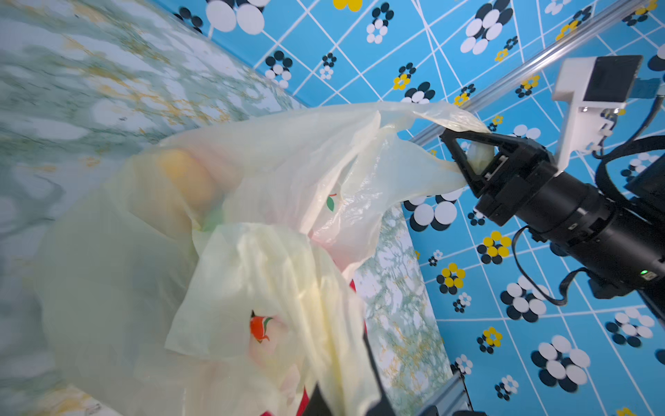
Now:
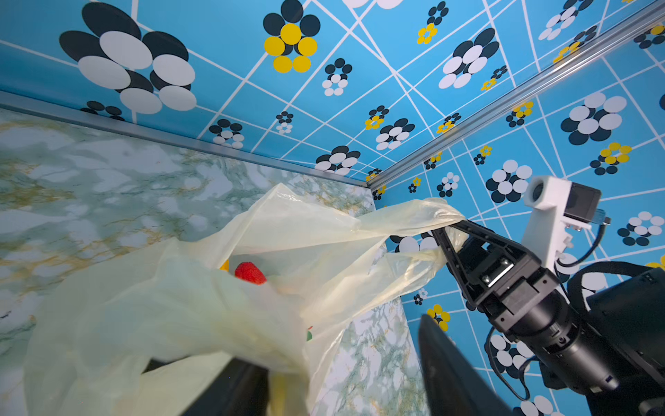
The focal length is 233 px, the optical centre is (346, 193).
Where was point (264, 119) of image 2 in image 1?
[312, 59]
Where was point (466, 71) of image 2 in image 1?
[484, 36]
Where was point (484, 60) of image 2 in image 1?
[499, 26]
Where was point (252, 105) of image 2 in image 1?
[306, 41]
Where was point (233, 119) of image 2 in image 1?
[288, 52]
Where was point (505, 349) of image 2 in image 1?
[521, 296]
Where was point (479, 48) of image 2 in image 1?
[497, 13]
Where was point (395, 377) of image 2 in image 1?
[415, 317]
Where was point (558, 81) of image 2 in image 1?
[560, 57]
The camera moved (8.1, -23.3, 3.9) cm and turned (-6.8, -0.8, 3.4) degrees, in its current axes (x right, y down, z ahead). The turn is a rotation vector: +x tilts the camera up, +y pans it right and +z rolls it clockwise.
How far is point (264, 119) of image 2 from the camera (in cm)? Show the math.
Same point in image 1: (312, 59)
Lens distortion: small, but non-square pixels can throw off triangulation
Depth by eye ≈ 51.4 cm
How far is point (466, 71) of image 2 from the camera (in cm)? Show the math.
Same point in image 1: (484, 36)
Lens distortion: small, but non-square pixels can throw off triangulation
Depth by eye ≈ 54.1 cm
